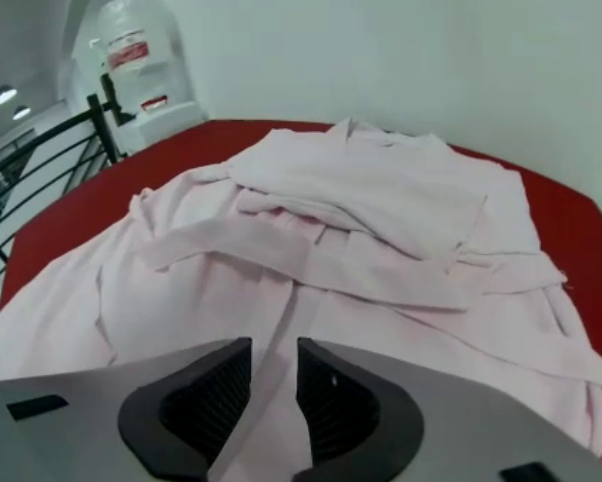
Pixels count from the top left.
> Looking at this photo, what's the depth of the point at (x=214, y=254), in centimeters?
I'd say 19.2 cm.
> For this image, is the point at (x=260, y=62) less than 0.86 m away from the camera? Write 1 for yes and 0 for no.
1
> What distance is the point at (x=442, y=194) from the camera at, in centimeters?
22.5 cm or so.
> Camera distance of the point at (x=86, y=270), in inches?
7.1 in.
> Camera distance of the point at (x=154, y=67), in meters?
Close to 0.516 m.
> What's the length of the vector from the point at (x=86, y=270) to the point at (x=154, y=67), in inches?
Around 30.2 in, point to point.
